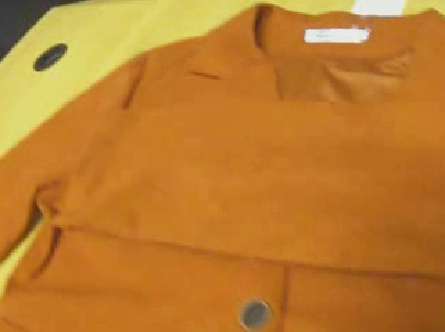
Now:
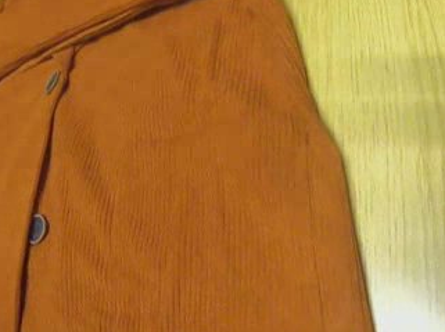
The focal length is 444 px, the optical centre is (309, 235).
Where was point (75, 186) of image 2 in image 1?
out of view
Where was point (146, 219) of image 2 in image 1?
out of view
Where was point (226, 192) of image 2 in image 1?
out of view
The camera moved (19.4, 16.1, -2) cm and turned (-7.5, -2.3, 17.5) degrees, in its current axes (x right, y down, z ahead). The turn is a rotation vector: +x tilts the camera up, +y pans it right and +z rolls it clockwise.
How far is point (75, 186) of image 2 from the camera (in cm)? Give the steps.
In image 1: out of view, so can't triangulate
Depth by eye ≈ 26.0 cm
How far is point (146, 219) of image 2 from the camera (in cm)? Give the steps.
In image 1: out of view, so can't triangulate
Depth by eye ≈ 23.7 cm
